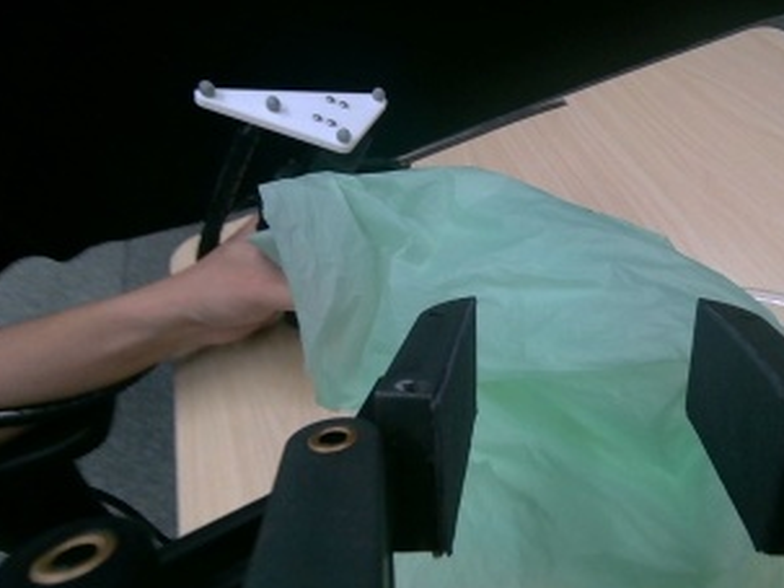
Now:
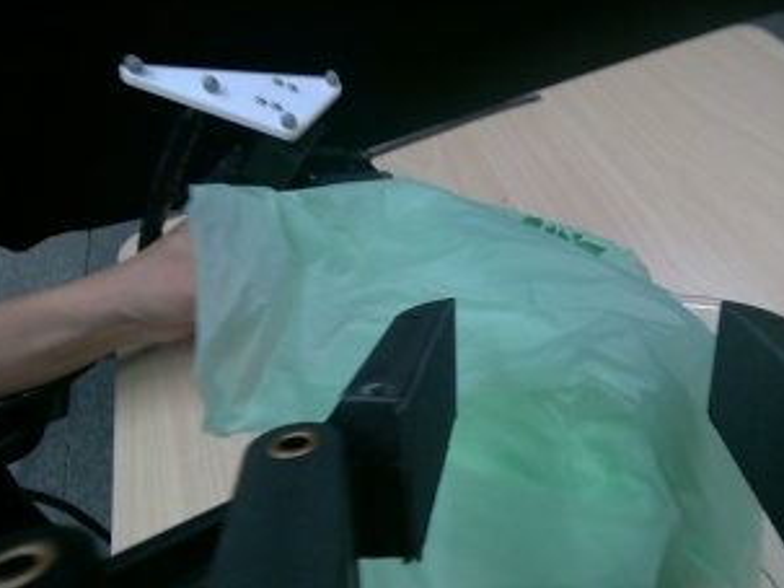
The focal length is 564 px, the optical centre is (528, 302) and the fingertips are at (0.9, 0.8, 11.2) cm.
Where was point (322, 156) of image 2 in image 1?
[370, 166]
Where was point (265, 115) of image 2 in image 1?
[322, 130]
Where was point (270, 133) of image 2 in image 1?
[326, 147]
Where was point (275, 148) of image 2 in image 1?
[331, 160]
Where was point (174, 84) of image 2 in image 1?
[241, 104]
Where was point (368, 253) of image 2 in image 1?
[442, 240]
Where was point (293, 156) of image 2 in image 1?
[347, 167]
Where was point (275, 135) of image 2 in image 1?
[331, 149]
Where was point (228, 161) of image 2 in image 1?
[283, 173]
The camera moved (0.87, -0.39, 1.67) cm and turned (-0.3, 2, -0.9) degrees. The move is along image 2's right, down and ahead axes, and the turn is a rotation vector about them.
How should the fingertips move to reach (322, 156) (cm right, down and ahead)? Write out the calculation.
Same point in image 1: (370, 166)
Lens distortion: small, but there's too little parallax to triangulate reliably
Estimated depth ≈ 32.0 cm
Right of the camera = (x - centre x) * depth / focal length = (322 - 528) * 32.0 / 564 = -11.7 cm
Down from the camera = (y - centre y) * depth / focal length = (156 - 302) * 32.0 / 564 = -8.3 cm
Offset = (right, down, depth) - fingertips = (-11.7, -8.3, 32.0) - (0.9, 0.8, 11.2) = (-12.6, -9.1, 20.8) cm
If I closed now, would that point be between the fingertips? no
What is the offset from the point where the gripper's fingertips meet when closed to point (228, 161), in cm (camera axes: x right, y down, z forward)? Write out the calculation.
Same point in image 1: (283, 173)
Lens distortion: small
With the camera's turn undone = (283, 173) rotated by (0.3, -2, 0.9) degrees = (261, 164)
Disparity in x = 261 - 228 = 33 px
Pixels from centre = 261 - 528 = -267 px
Depth = (focal length * move right - pixels from centre * move ahead) / disparity = (564 * 0.87 - (-267) * 1.67) / 33 = (490.68 - (-445.89)) / 33 = 936.57 / 33 = 28.4 cm
Right of the camera = (x - centre x) * depth / focal length = (228 - 528) * 28.4 / 564 = -15.1 cm
Down from the camera = (y - centre y) * depth / focal length = (161 - 302) * 28.4 / 564 = -7.1 cm
Offset = (right, down, depth) - fingertips = (-15.1, -7.1, 28.4) - (0.9, 0.8, 11.2) = (-16.0, -7.9, 17.2) cm
If I closed now, would that point be between the fingertips? no
